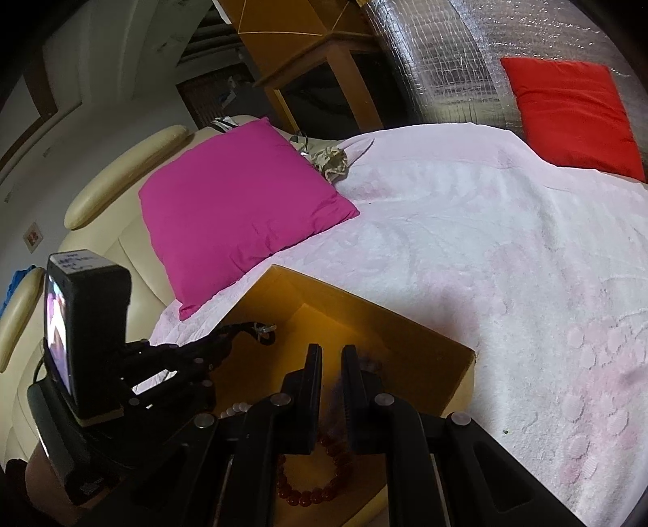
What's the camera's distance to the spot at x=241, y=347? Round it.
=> About 9in.
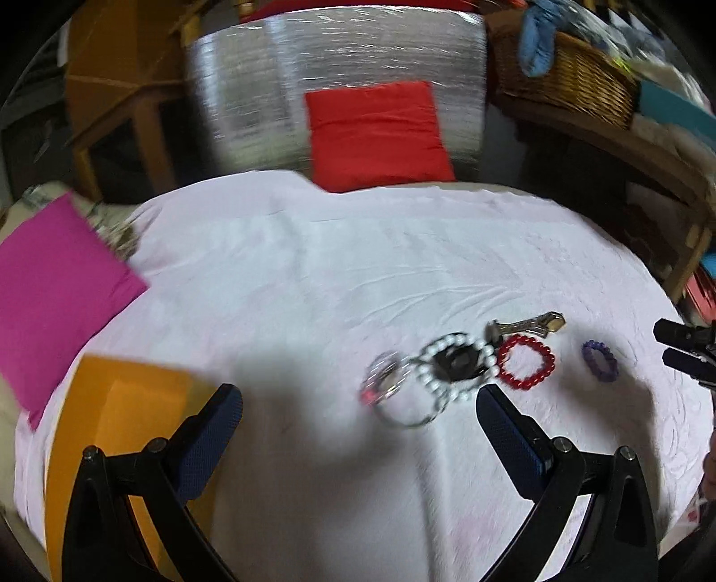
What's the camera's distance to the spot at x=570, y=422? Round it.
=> About 7in.
